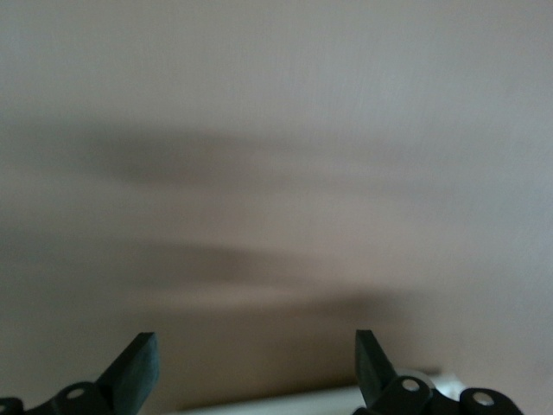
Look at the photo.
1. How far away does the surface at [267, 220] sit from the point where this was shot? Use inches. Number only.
10
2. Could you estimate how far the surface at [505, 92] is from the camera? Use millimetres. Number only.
233
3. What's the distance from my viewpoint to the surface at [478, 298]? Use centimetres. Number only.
28
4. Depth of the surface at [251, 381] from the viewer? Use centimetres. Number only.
28
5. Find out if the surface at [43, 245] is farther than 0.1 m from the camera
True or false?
true
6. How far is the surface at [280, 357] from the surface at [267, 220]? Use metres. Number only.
0.12
